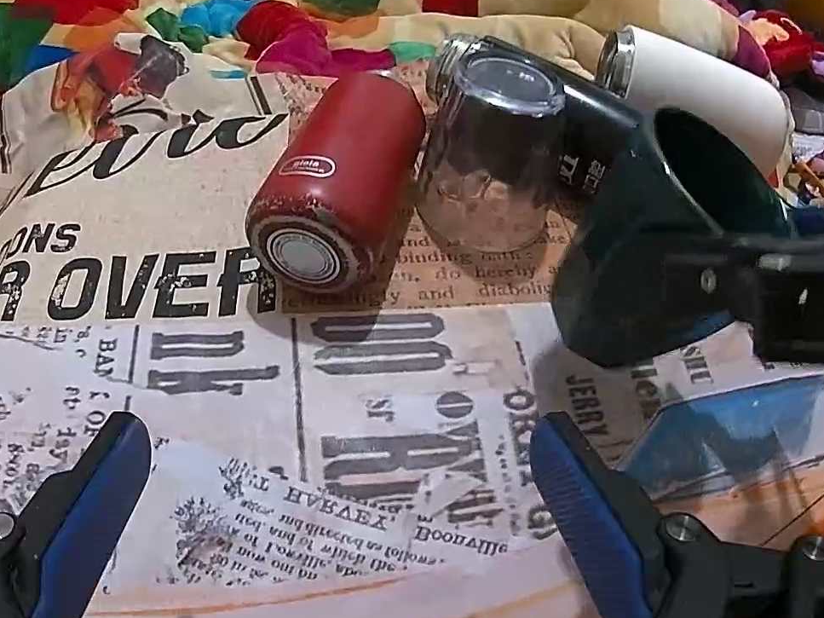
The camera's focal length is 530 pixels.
1. Calculate the distance from the newspaper-print cloth @ [341, 584] to the red bottle @ [322, 215]. Answer in inches. Don't use digits.
five inches
2. Does the red bottle surpass 3.9 inches in width? Yes or no?
no
3. Which one's nearer, the red bottle or the newspaper-print cloth?
the newspaper-print cloth
4. Estimate how far from the lens the dark teal cup is. Answer in inches. Don't use digits.
five inches
